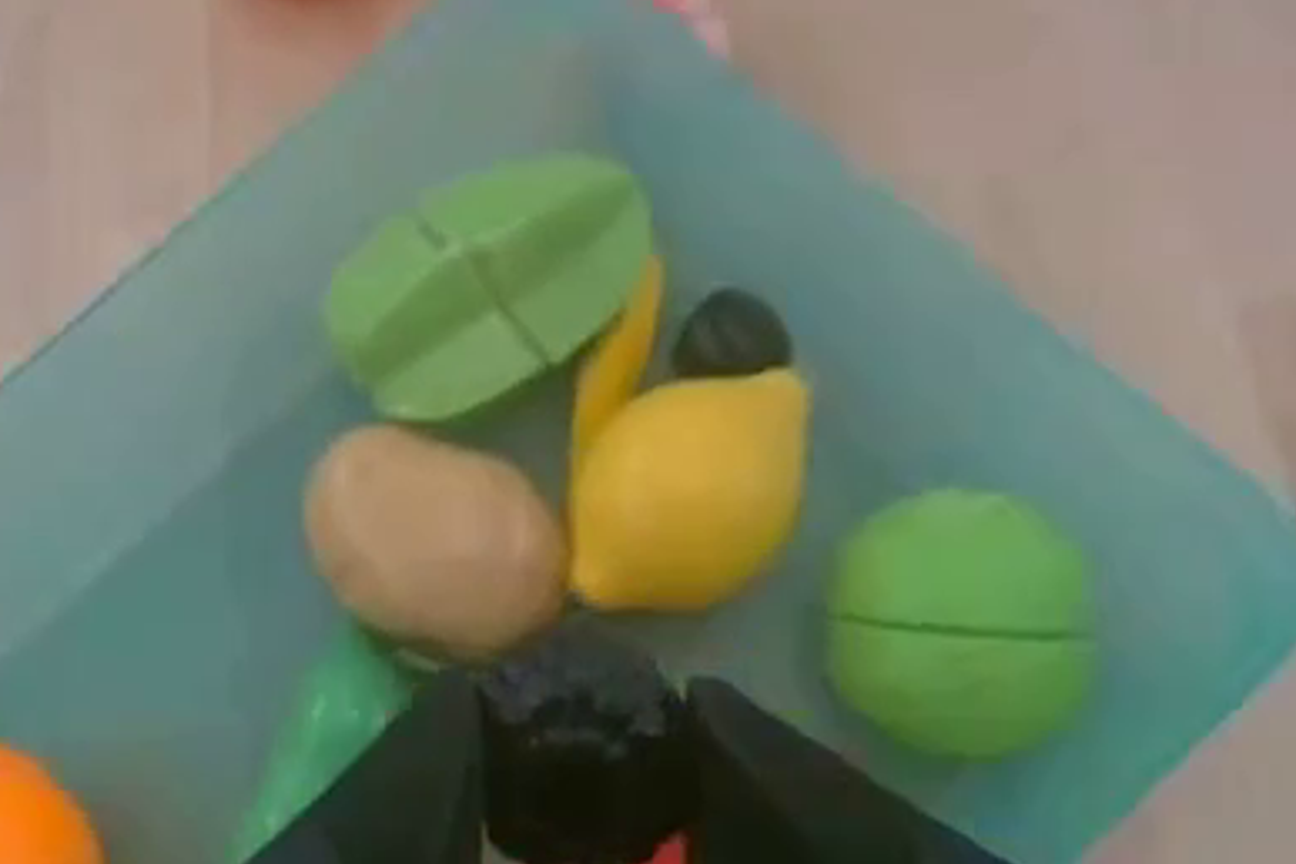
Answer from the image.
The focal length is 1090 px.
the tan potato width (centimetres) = 6
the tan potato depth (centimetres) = 21
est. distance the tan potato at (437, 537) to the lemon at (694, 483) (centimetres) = 5
